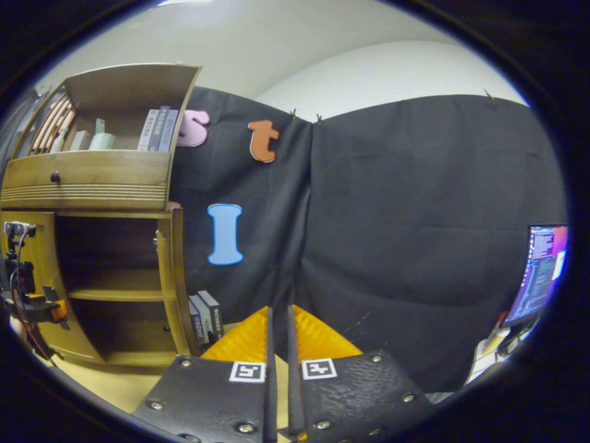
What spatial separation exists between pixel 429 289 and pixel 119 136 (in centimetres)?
135.9

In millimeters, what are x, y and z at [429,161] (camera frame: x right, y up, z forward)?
(534, 266, 621)

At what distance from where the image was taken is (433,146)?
602 millimetres

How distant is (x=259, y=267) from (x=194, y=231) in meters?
0.362

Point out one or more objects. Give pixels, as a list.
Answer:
- lit monitor (540, 271)

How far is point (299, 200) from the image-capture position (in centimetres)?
105.0

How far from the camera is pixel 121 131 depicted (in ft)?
1.578

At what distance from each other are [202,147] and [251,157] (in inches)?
9.97

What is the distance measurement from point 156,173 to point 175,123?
346 mm

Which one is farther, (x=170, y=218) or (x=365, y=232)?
(x=365, y=232)

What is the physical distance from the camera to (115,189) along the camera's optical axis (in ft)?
0.910

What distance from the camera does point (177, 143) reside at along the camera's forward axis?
0.716 meters

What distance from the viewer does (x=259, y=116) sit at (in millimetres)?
967

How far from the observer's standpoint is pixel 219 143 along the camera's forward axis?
83.4cm

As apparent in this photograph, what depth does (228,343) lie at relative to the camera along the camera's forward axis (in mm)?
85

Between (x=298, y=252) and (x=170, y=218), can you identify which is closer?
(x=170, y=218)

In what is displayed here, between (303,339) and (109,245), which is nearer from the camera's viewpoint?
(303,339)

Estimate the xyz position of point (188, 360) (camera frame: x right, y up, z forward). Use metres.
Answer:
(-0.045, -0.070, 0.057)
